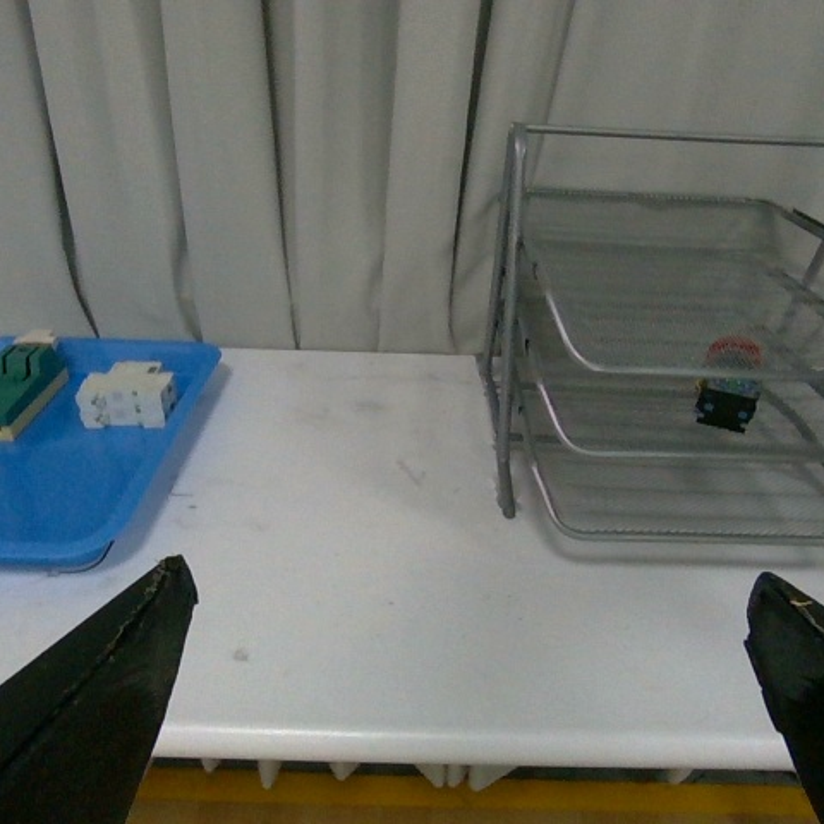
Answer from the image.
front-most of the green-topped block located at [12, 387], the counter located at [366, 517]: the counter
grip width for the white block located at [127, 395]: 8.6 cm
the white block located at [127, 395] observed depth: 60.8 cm
